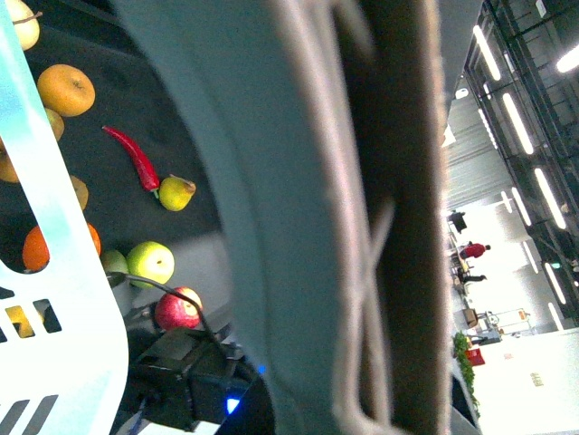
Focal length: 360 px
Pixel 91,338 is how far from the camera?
Maybe 21.2 centimeters.

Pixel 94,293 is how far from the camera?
Maybe 20.6 centimeters.

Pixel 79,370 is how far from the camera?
Maybe 21.5 centimeters.

